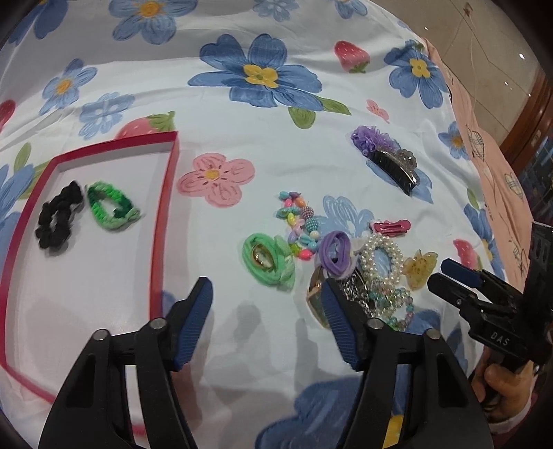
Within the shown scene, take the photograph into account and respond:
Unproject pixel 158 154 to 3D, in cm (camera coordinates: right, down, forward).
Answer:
(-13.4, -8.9, 22.8)

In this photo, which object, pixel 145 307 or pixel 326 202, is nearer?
pixel 145 307

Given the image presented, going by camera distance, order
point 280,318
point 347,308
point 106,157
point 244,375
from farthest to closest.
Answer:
point 106,157 → point 280,318 → point 244,375 → point 347,308

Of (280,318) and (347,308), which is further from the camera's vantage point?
(280,318)

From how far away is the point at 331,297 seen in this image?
0.303 ft

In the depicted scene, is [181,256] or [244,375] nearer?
[244,375]

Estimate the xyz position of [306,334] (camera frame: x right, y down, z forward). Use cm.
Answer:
(3.1, 8.3, 14.9)

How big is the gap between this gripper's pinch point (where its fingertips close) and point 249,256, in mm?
46

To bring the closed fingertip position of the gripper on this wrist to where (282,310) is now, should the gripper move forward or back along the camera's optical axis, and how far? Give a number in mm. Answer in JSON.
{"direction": "forward", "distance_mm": 28}

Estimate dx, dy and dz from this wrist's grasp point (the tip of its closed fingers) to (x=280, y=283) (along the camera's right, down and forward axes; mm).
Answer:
(11, 11, 40)

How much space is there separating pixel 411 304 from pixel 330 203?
0.143 meters

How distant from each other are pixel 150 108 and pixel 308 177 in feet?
0.866

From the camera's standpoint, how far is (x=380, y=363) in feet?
0.166

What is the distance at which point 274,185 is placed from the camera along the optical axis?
22.7cm

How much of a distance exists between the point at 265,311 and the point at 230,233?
75 mm

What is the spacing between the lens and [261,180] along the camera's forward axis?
228mm

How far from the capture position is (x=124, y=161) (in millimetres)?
215

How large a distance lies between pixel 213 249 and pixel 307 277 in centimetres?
8.4

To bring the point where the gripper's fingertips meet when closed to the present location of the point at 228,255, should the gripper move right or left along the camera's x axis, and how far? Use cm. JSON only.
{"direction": "left", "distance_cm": 3.2}

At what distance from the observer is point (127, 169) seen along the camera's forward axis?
210mm

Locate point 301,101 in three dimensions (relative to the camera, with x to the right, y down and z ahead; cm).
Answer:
(6.6, -24.2, 35.5)

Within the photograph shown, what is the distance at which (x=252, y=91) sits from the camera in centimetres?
32.7

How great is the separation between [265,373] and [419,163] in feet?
1.544

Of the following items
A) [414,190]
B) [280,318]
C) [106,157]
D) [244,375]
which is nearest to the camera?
[244,375]

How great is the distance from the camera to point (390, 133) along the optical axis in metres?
0.400

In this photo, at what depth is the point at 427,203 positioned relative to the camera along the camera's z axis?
275 millimetres

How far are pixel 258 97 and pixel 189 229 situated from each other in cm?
27.2
